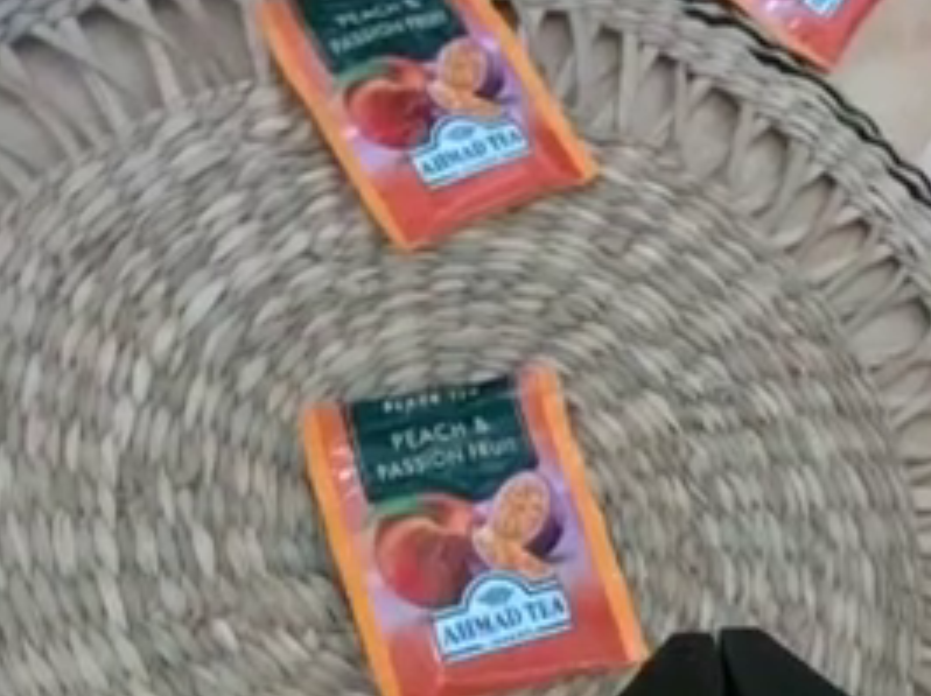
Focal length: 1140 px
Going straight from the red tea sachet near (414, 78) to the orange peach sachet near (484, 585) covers 13.7 centimetres.
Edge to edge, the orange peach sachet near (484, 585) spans 6.3 centimetres.
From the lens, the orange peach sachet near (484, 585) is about 25.9 centimetres away.
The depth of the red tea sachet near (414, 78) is 29.7 centimetres.
